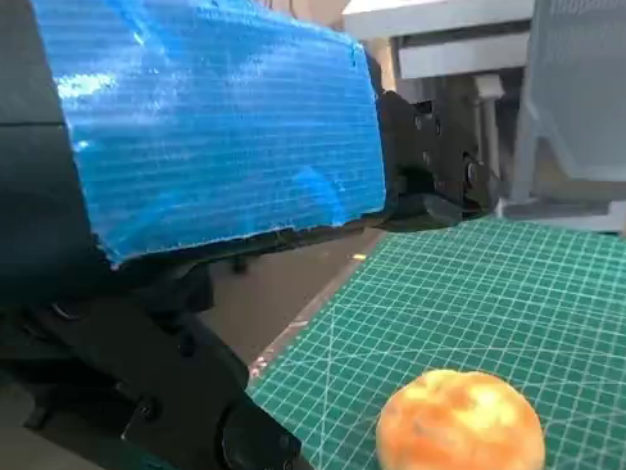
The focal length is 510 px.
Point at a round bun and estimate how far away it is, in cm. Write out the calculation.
Position in the image: (458, 435)
Edges: (377, 452), (544, 452)
Size in the image = 544 - 377 = 167 px
True size: about 7.3 cm
Distance = focal length * true size / size in the image = 510 * 7.3 / 167 = 22.3 cm
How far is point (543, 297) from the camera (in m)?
0.335
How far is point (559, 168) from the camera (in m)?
0.927
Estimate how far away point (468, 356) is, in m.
0.306
